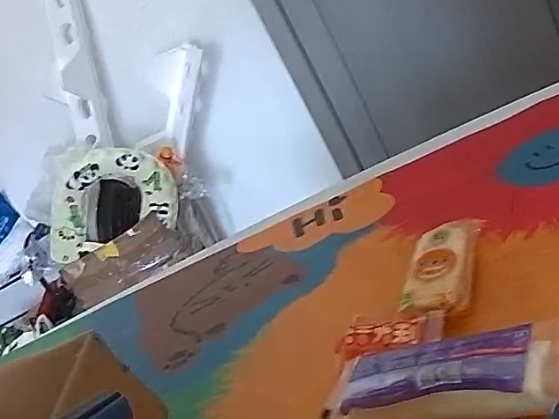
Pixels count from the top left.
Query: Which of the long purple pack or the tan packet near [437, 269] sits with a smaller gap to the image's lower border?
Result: the long purple pack
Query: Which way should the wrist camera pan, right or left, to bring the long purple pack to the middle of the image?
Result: right
